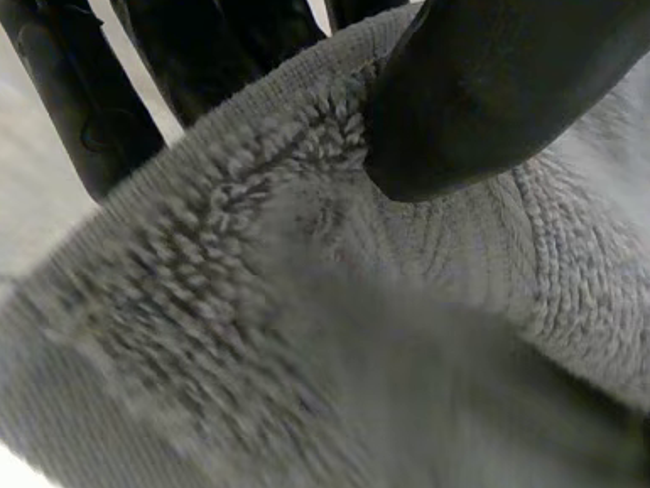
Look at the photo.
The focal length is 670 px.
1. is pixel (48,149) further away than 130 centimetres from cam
No
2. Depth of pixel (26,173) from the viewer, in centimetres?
About 61.1 centimetres.
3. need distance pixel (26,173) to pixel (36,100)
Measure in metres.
Somewhere around 0.068 metres.
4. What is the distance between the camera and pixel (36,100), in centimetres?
It's 60.2 centimetres away.
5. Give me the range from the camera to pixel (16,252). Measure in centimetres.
62.3 centimetres from the camera.
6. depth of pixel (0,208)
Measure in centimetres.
Approximately 60.5 centimetres.
